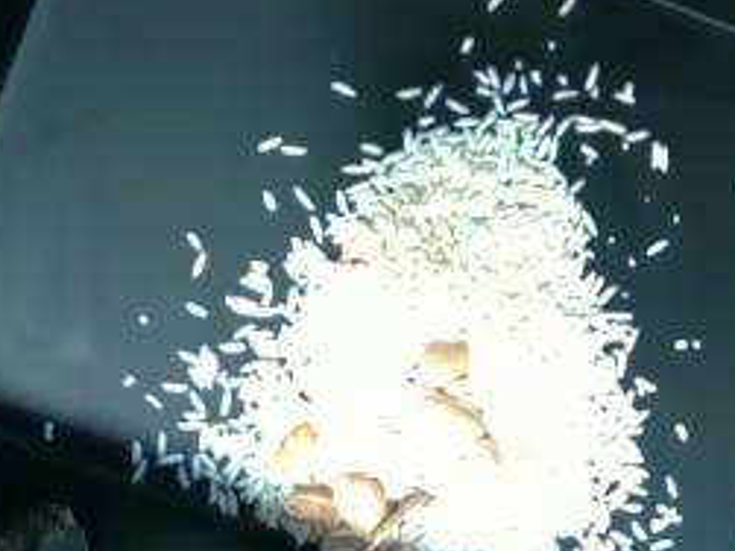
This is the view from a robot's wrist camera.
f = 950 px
**Determine whether pixel (x=332, y=127) is positioned at a distance of less than 500 mm from the camera. Return a boolean.**
true

**Give me the direct distance from pixel (x=300, y=529) to pixel (x=543, y=180). Answer in millimetres. Tell me briefly.**
Best guess: 109 mm.

**For this image, is pixel (x=10, y=180) less than 200 mm away from the camera? Return a boolean.**
false

**What's the z-distance of pixel (x=543, y=180) from the camera? Answer in millimetres. Tell me briefly.**
It's roughly 246 mm from the lens.

**Work out how far pixel (x=707, y=408) is from the camera's viewpoint. Answer in millimetres. Tell me briefly.**
That's 251 mm.

**Give the depth of pixel (x=259, y=101) relative to the camera. Answer in millimetres. Tell me briefly.**
I'd say 246 mm.

**Looking at this photo, what's the depth of pixel (x=677, y=112)? Answer in millimetres. Tell me briefly.**
Looks like 247 mm.

